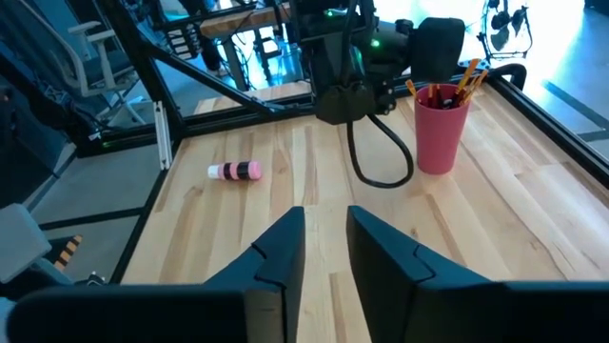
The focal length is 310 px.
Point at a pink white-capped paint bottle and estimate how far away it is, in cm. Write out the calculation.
Position in the image: (233, 171)
Endpoints: (207, 170), (261, 170)
Span in pixels = 261 - 207 = 54 px
Physical span ≈ 10.8 cm
Distance from the camera = focal length * physical span / span in pixels = 310 * 10.8 / 54 = 62.0 cm
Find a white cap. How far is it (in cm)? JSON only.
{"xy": [214, 168], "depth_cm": 59.6}
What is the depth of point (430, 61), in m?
0.329
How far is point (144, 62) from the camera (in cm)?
63.1
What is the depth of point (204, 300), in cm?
3.4
